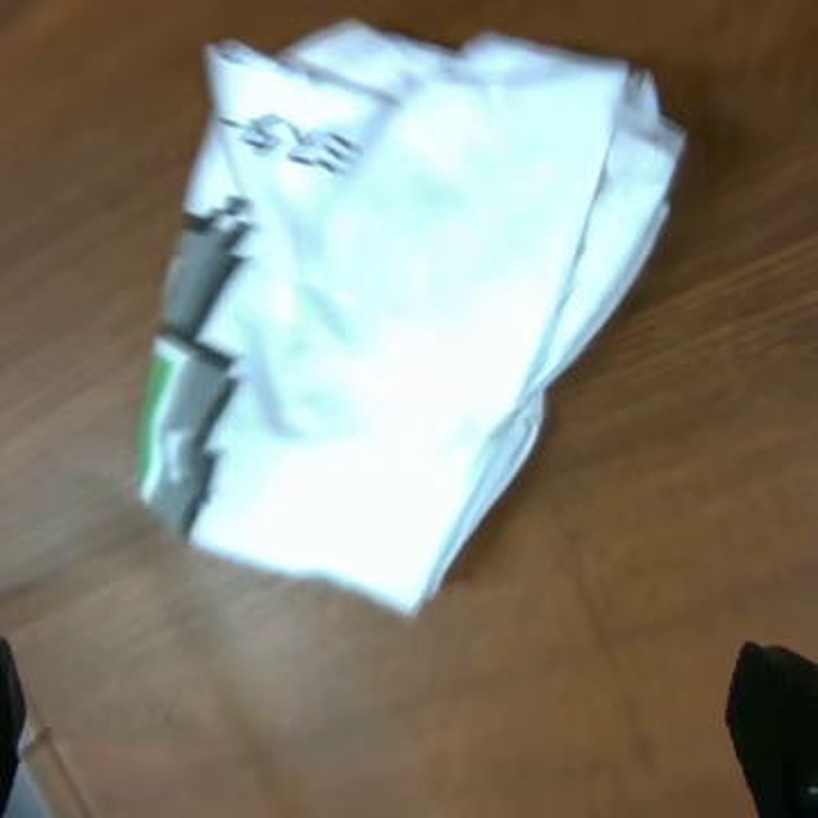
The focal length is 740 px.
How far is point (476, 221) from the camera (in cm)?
22.4
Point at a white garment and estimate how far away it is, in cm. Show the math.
Position in the image: (428, 192)
Edge pixels: (343, 584), (455, 53)
Size in the image = sqrt((455 - 343)^2 + (584 - 53)^2) = 543 px
Actual size ≈ 17.7 cm
Depth = focal length * actual size / size in the image = 740 * 17.7 / 543 = 24.1 cm
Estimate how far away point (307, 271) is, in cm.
24.7
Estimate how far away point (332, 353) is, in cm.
24.1
